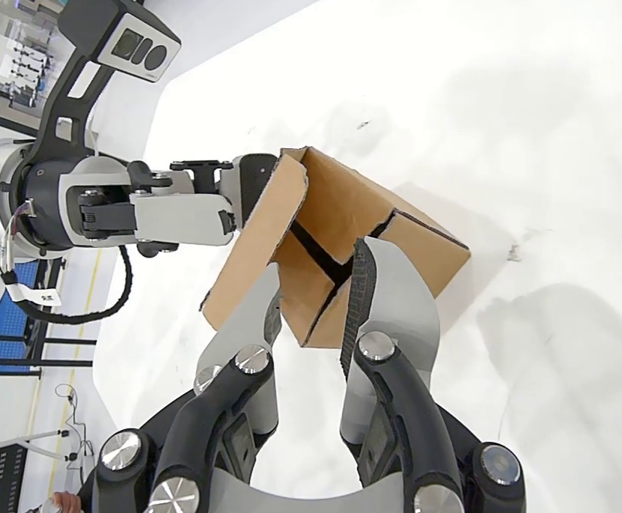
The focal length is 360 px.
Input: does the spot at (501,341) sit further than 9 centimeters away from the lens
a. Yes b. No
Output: a. Yes
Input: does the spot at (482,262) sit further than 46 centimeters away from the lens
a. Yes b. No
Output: b. No
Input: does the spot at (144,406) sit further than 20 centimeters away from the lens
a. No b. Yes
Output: b. Yes
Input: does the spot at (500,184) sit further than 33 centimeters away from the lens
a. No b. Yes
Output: a. No
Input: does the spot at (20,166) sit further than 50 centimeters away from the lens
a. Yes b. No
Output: b. No
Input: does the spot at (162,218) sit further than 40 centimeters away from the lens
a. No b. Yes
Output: a. No
